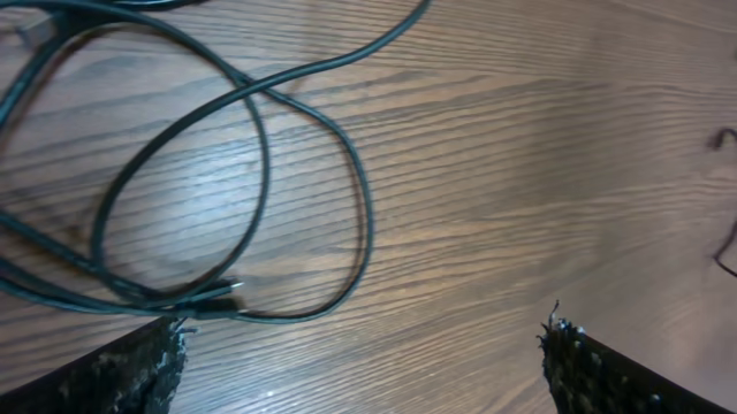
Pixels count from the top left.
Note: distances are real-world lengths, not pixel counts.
[INFO] line length pixel (717,390) to pixel (662,307): 228 millimeters.
[INFO] pixel (336,320) range from camera: 254 millimeters.
[INFO] pixel (662,307) depth from viewpoint: 477 millimeters.
[INFO] measured depth of pixel (489,206): 322 millimeters.
[INFO] farthest of pixel (717,390) and pixel (629,104): Pixel (717,390).
[INFO] pixel (147,156) depth (from camera): 199 millimeters.
[INFO] pixel (575,324) observed depth: 385 millimeters.
[INFO] pixel (629,104) distance from pixel (336,320): 416 millimeters.
